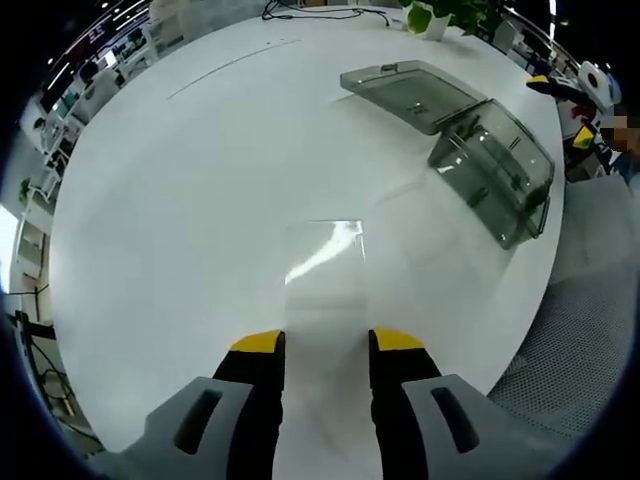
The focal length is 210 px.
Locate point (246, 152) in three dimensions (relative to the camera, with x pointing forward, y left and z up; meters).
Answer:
(0.171, 0.071, 0.078)

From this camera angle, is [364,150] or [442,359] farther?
[364,150]

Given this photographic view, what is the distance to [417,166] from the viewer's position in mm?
164

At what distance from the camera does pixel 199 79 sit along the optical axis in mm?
244

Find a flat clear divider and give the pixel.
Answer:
(322, 250)

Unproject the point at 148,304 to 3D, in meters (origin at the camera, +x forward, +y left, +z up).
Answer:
(0.124, 0.147, -0.055)

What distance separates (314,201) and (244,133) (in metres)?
0.11

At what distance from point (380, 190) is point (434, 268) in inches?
2.81

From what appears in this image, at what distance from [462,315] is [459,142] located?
17.4 centimetres

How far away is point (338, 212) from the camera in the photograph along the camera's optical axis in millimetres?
149

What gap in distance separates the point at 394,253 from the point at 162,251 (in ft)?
0.61

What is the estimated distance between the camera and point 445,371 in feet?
0.36

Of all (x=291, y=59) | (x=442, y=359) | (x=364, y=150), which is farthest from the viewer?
(x=291, y=59)

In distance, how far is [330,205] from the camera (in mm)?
151

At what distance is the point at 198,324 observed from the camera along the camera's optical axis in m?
0.12

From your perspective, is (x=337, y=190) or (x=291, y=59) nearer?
(x=337, y=190)

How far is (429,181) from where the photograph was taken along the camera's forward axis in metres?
0.16

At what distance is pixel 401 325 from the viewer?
123 millimetres
